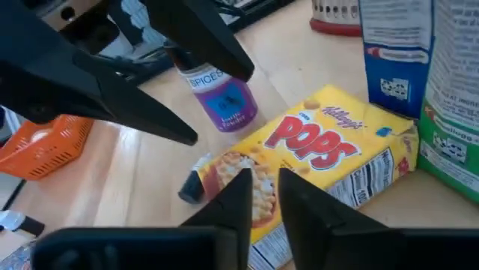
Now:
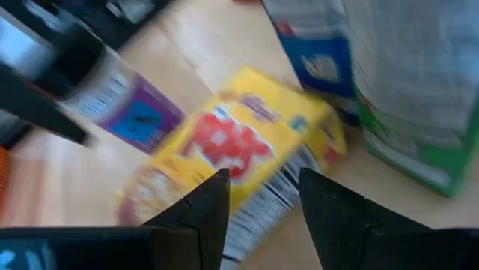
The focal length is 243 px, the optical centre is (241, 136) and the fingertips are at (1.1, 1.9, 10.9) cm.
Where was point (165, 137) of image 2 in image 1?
[243, 122]
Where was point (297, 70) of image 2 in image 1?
[372, 90]
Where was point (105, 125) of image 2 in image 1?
[202, 97]
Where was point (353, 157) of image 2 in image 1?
[417, 172]
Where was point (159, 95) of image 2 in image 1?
[246, 86]
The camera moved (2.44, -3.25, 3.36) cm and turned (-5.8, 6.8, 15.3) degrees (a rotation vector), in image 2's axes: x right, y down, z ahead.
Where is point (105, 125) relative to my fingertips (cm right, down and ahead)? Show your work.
In image 1: (202, 97)
Lens distortion: small
With the camera's turn undone = (202, 97) rotated by (5.8, -6.8, -15.3) degrees = (158, 86)
Shift in x = 158 − 105 = 53 px
Pixels from centre = 158 − 241 = -83 px
Depth = (focal length × move right − pixels from centre × move ahead) / shift = (243 × 2.44 − (-83) × 3.36) / 53 = (592.92 − (-278.88)) / 53 = 871.8 / 53 = 16.4 cm
Right of the camera = (x − centre x) × depth / focal length = (105 − 241) × 16.4 / 243 = -9.2 cm
Down from the camera = (y − centre y) × depth / focal length = (125 − 136) × 16.4 / 243 = -0.7 cm
From the fingertips = (right, down, depth) − fingertips = (-9.2, -0.7, 16.4) − (1.1, 1.9, 10.9) = (-10.3, -2.6, 5.5) cm
Between the fingers? no
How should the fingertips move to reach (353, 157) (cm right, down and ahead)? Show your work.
In image 1: (417, 172)
Lens distortion: small
With the camera's turn undone = (417, 172) rotated by (5.8, -6.8, -15.3) degrees = (376, 105)
Shift in y = 105 − 157 = -52 px
Pixels from centre = 105 − 136 = -31 px
Depth = (focal length × move down − pixels from centre × move ahead) / shift = (243 × (-3.25) − (-31) × 3.36) / (-52) = (-789.75 − (-104.16)) / (-52) = -685.59 / (-52) = 13.2 cm
Right of the camera = (x − centre x) × depth / focal length = (353 − 241) × 13.2 / 243 = 6.1 cm
Down from the camera = (y − centre y) × depth / focal length = (157 − 136) × 13.2 / 243 = 1.1 cm
From the fingertips = (right, down, depth) − fingertips = (6.1, 1.1, 13.2) − (1.1, 1.9, 10.9) = (5.0, -0.8, 2.3) cm
Between the fingers? no
